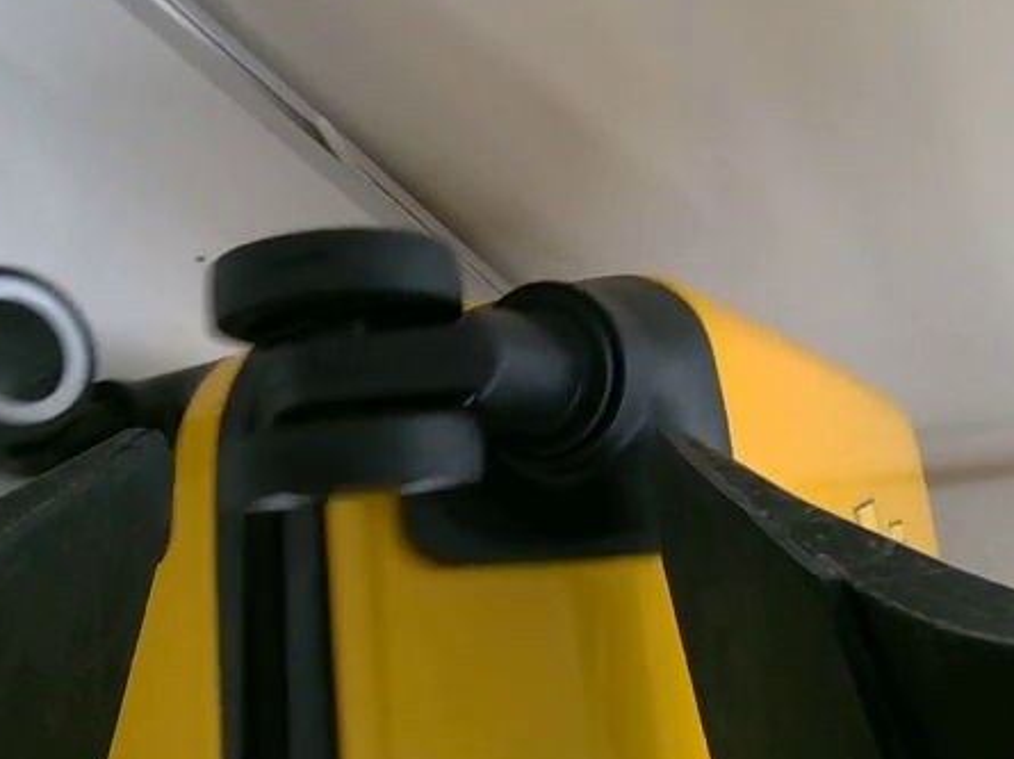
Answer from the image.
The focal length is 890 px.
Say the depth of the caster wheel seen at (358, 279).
16.6 cm
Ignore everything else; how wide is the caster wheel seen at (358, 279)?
1.9 cm
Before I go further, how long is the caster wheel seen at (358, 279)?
4.8 cm
